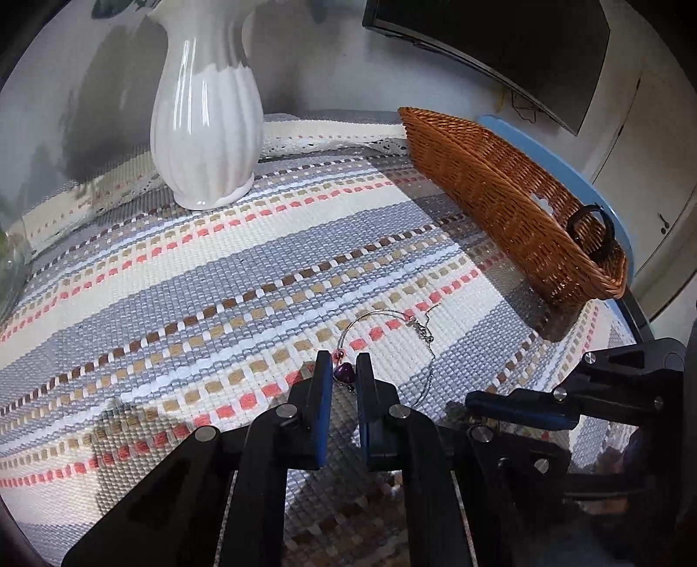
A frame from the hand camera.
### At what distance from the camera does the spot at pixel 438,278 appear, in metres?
approx. 0.178 m

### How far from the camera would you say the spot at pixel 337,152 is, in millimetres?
approx. 275 mm

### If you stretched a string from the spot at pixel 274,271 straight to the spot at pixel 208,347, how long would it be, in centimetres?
approx. 6.2 cm

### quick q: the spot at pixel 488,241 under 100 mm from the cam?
nope

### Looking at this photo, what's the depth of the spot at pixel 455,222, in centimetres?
approx. 22.9 cm

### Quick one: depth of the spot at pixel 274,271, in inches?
approx. 6.3 in

